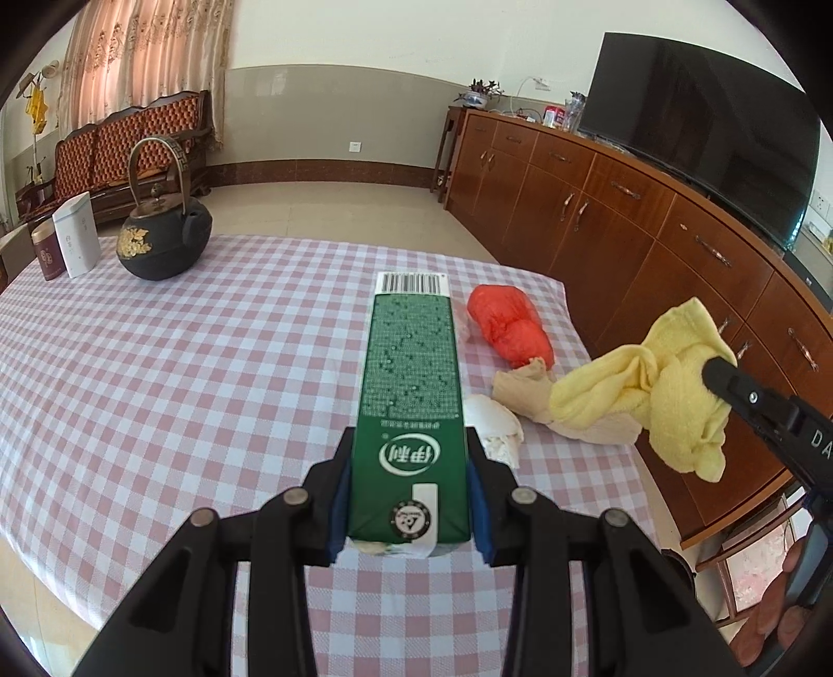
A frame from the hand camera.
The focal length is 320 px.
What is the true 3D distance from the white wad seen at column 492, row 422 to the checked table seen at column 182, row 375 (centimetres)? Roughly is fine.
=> 26
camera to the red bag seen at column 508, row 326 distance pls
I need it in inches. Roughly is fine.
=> 11
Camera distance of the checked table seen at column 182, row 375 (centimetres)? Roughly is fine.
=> 23
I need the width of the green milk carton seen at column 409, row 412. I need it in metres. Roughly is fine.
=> 0.04
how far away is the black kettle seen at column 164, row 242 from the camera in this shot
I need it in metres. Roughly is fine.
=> 0.28
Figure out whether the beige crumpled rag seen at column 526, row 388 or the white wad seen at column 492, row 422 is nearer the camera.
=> white wad
